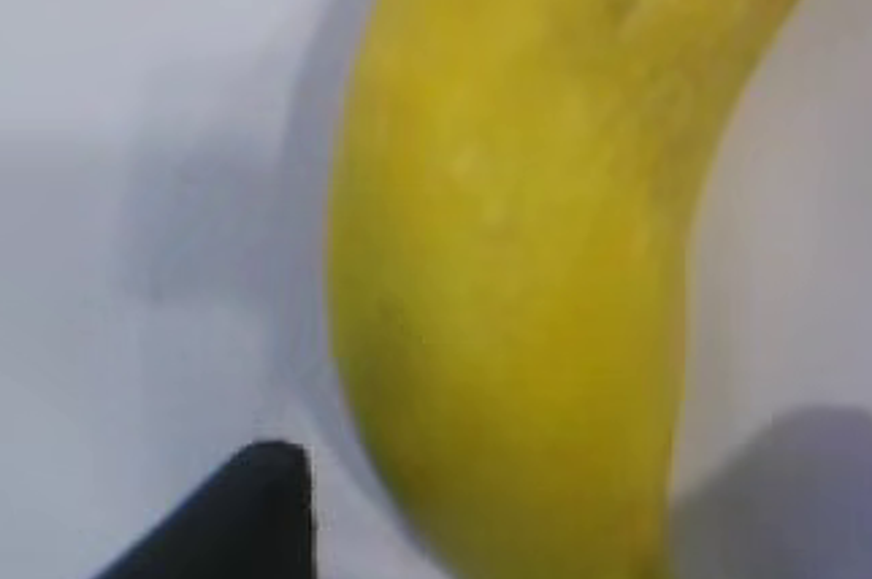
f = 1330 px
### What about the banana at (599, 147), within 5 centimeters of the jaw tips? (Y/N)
Y

